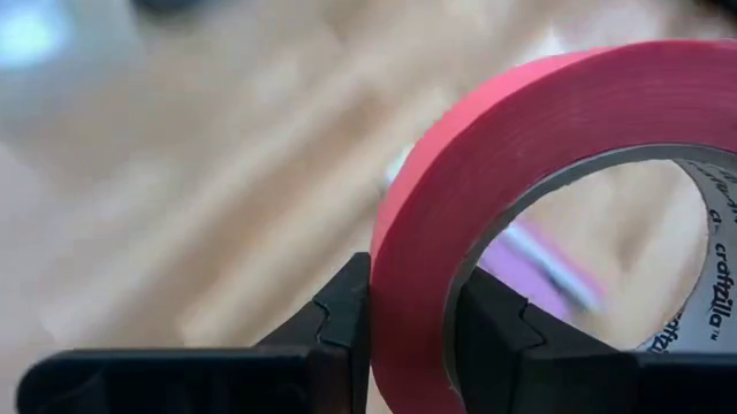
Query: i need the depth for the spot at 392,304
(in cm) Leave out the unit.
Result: 8.1
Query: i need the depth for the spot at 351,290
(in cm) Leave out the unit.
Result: 7.7
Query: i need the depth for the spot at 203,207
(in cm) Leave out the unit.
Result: 26.8
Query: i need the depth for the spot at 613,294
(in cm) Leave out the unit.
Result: 30.7
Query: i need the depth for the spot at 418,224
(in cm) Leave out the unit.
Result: 7.5
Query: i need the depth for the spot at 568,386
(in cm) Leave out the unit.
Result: 4.6
